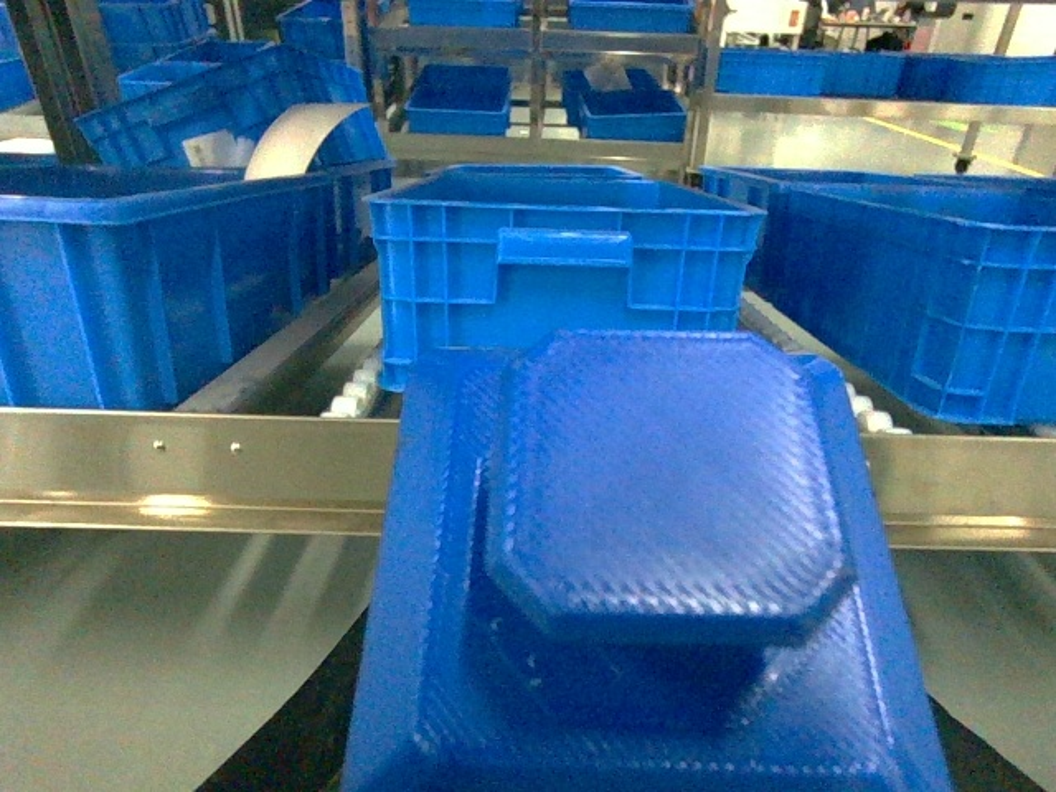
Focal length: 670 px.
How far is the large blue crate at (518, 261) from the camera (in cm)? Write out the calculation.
Real size ≈ 30.3 cm
Opposite edges: (382, 287), (762, 216)
Size in pixels = √((762 - 382)² + (287 - 216)²) = 387 px
Distance from the camera = focal length × real size / size in pixels = 670 × 30.3 / 387 = 52.5 cm
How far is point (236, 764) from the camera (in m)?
0.070
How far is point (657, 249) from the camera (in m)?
0.521
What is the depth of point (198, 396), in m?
0.509
